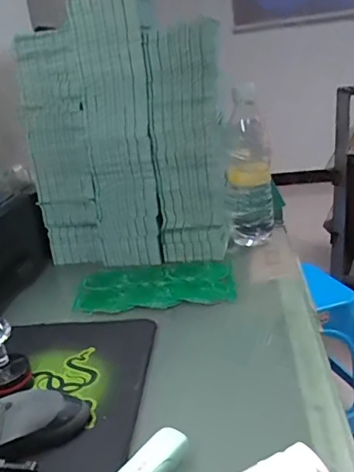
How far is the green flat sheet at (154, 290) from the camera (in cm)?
67.2
